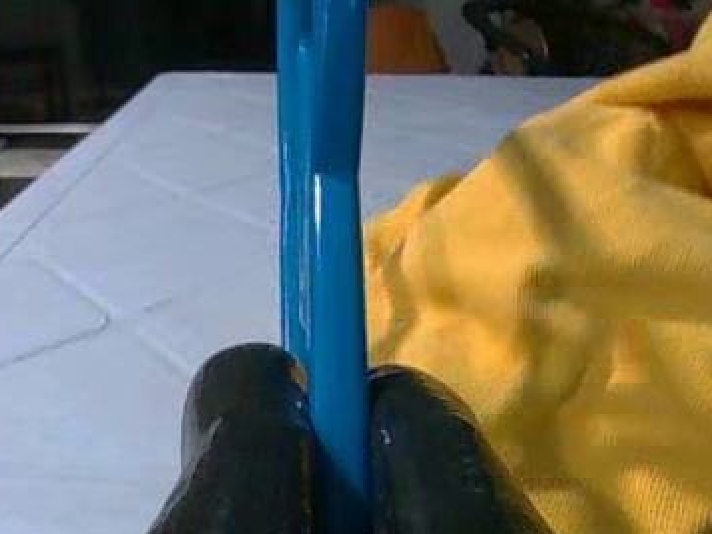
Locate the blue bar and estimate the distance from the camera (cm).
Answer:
[316,172], 9.1 cm

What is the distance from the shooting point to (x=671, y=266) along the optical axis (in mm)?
175

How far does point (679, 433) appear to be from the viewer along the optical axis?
0.543ft

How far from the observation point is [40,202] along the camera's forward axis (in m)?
0.46

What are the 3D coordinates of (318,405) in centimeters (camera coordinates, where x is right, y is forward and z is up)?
(-0.4, 7.9, -1.4)

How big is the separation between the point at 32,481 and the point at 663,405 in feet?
0.53

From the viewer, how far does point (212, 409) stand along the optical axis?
0.264ft

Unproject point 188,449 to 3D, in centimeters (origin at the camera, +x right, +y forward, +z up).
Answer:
(-1.8, 8.4, -2.0)

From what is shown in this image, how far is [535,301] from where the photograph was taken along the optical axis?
18.2 centimetres

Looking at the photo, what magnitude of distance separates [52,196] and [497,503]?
0.45m

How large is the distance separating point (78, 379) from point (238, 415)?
20.9cm

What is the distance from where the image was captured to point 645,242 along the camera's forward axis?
0.18m

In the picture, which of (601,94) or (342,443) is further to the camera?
(601,94)

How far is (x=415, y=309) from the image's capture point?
0.698 feet

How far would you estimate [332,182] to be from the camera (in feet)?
0.29

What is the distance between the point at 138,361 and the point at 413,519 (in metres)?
0.23

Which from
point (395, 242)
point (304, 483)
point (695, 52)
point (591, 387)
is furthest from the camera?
point (395, 242)
